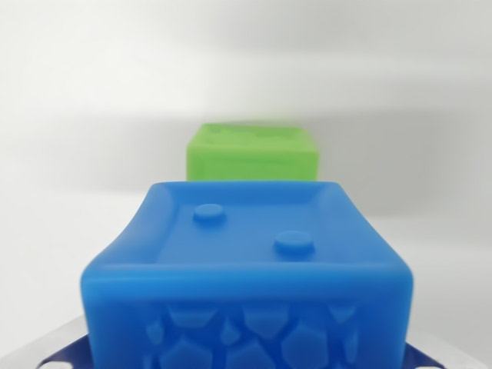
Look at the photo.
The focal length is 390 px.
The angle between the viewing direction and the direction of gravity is 16 degrees.
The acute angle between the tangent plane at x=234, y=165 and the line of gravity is 89 degrees.
